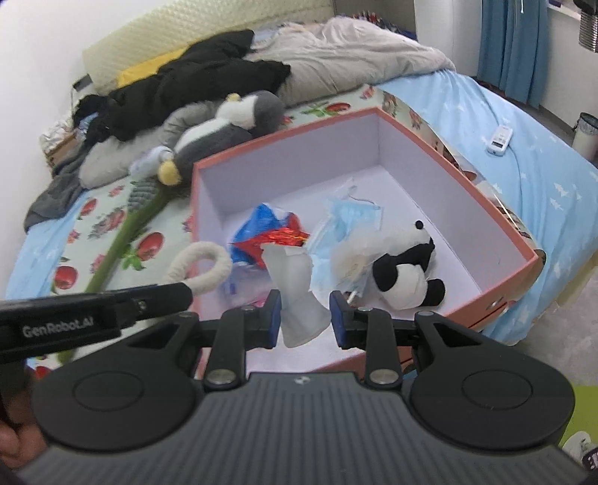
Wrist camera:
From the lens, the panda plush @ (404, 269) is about 10.9 inches away.
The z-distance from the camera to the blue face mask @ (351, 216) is 16.2 inches.
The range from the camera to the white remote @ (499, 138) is 18.2 inches.
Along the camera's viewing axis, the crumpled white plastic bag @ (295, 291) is 6.2 inches out.
